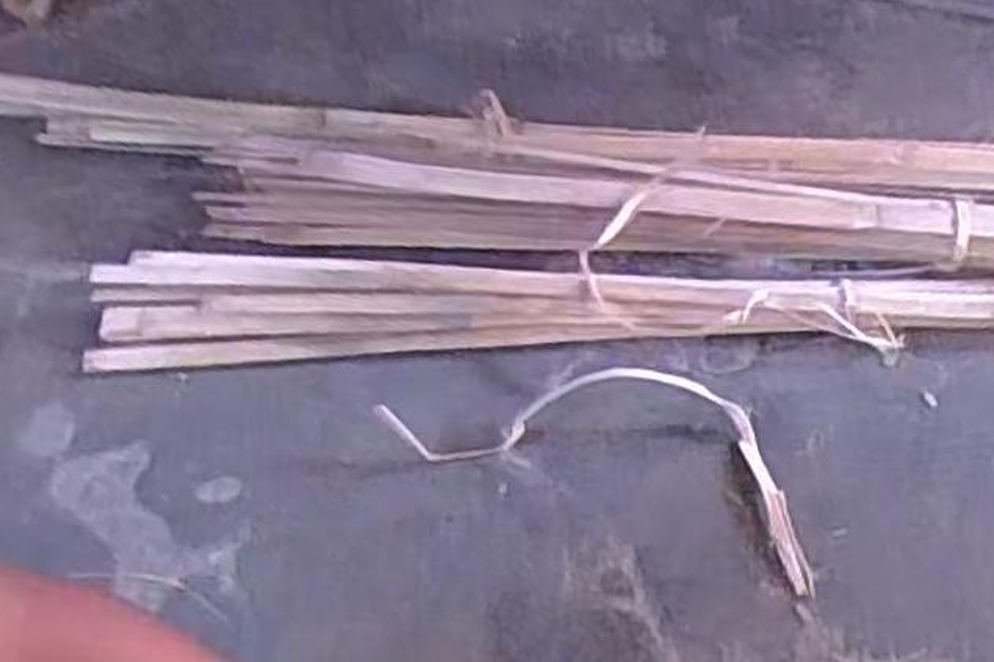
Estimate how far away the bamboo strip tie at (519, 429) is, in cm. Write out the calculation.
Opposite edges: (376, 407), (808, 564)
Actual size ≈ 32.1 cm
Size in the image = sqrt((808 - 376)^2 + (564 - 407)^2) = 460 px
Focal length ≈ 1080 px
Depth = focal length * actual size / size in the image = 1080 * 32.1 / 460 = 75.4 cm
